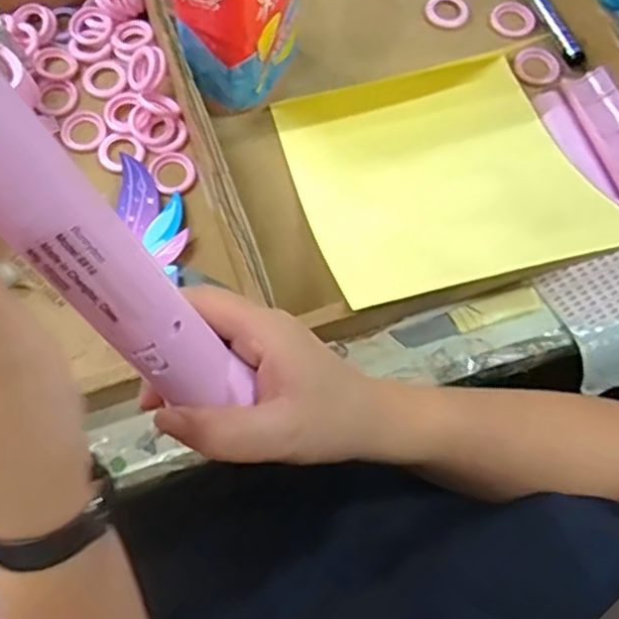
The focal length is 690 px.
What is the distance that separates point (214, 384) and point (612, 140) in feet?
1.411

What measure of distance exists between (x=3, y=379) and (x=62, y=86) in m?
0.427

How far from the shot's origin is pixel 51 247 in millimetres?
234

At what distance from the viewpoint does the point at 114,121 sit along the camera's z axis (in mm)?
545

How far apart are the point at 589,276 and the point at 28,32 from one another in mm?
499

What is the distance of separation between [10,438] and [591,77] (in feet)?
1.832

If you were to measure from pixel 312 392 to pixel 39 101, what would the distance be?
1.228 ft

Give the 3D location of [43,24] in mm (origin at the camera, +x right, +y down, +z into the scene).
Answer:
(-231, -248, 564)

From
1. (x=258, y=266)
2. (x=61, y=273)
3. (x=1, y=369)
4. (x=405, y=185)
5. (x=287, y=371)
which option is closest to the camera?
(x=1, y=369)

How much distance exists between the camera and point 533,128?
0.578m

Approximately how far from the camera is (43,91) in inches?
21.50

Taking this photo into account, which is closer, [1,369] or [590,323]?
[1,369]

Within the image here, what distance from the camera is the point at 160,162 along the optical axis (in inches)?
21.44

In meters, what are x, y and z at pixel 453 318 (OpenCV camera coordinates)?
(0.104, 0.005, 0.531)

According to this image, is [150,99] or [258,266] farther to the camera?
[150,99]

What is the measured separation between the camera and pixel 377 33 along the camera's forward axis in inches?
23.99

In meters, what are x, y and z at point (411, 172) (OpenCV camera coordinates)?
(0.075, -0.106, 0.531)

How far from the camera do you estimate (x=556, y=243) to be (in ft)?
1.655

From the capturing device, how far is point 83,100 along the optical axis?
0.563m

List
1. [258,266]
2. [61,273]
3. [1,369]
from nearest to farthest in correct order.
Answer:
1. [1,369]
2. [61,273]
3. [258,266]

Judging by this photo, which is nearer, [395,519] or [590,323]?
[395,519]

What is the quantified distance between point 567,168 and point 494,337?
150mm

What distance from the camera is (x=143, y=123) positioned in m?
0.542
